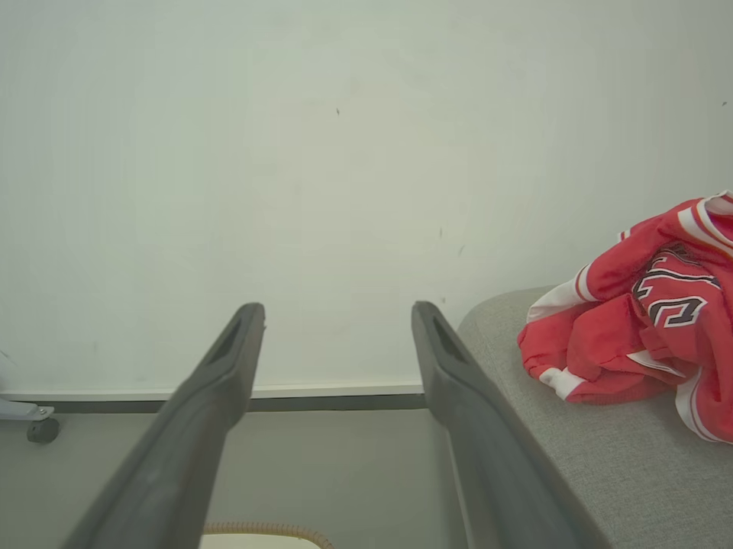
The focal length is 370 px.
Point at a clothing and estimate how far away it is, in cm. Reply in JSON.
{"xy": [695, 313], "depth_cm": 23.0}
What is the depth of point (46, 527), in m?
0.633
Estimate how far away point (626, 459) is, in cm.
25.2
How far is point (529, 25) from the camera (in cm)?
48.1
